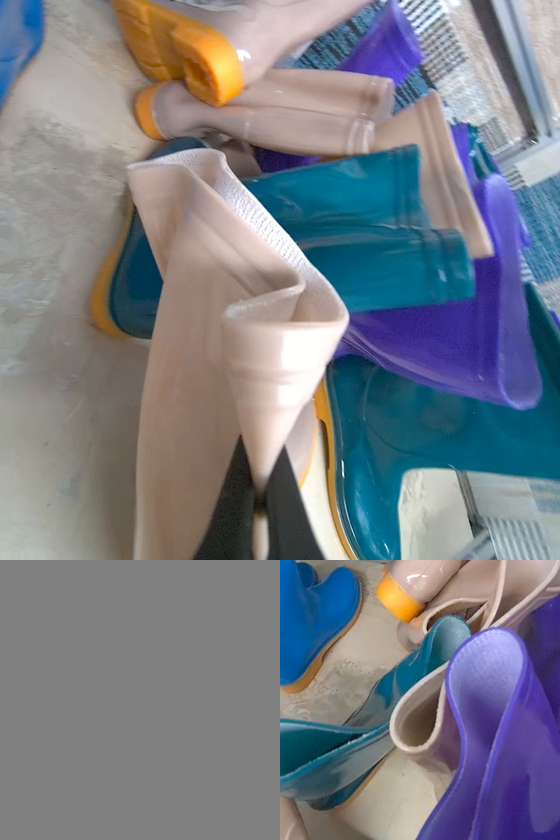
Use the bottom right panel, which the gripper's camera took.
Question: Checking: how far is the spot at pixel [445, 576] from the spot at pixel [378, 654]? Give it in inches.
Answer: 7.6 inches

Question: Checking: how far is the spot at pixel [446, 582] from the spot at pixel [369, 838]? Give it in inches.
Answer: 11.7 inches

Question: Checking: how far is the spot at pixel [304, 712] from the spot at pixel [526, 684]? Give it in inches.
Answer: 16.6 inches

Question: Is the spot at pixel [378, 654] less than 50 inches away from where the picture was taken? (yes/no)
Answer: Yes

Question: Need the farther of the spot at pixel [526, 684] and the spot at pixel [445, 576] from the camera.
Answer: The spot at pixel [445, 576]

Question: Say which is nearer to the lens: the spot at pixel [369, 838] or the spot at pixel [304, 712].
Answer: The spot at pixel [369, 838]

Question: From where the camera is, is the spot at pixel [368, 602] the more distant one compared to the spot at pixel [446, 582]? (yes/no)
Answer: Yes

